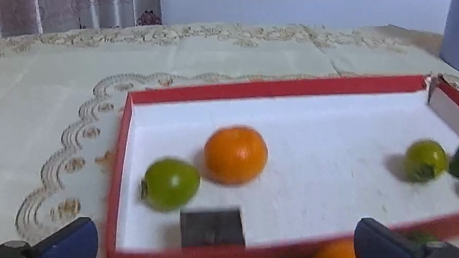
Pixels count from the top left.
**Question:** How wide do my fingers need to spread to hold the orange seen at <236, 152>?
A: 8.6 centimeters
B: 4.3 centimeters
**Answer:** B

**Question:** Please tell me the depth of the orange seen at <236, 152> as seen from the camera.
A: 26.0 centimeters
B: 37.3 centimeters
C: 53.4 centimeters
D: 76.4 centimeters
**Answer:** A

